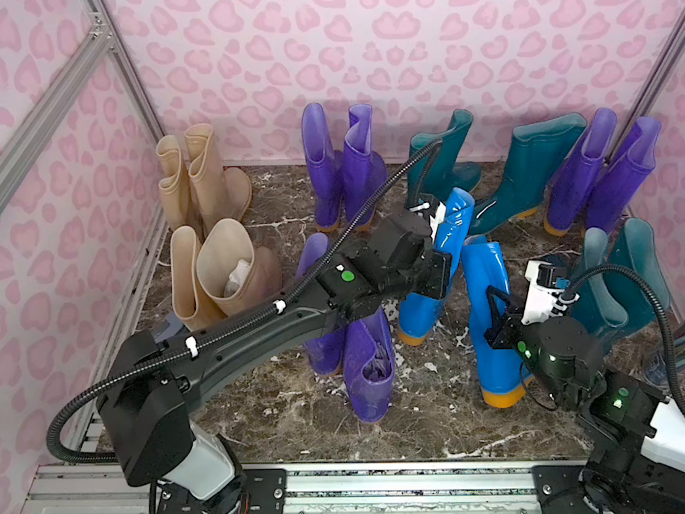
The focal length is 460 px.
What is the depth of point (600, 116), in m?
0.95
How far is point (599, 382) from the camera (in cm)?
56.9
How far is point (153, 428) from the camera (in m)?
0.40
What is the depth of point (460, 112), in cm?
95.2
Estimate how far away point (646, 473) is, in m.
0.62
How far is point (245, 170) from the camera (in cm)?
122.2
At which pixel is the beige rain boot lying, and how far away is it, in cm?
(183, 237), 77.7 cm
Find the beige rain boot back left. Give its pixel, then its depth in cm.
(168, 149), 90.1 cm
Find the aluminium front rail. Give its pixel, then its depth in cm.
(486, 505), 74.1 cm
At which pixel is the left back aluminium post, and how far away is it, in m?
(141, 130), 1.134 m
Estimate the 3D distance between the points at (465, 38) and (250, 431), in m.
0.89
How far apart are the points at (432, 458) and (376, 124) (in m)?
0.73
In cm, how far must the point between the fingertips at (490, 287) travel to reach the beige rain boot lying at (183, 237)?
51.9
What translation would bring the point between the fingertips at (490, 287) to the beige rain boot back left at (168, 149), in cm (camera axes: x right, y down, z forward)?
-59.2, -24.3, 13.8
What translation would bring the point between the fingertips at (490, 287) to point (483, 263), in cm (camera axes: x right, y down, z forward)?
-1.5, -4.1, -1.3
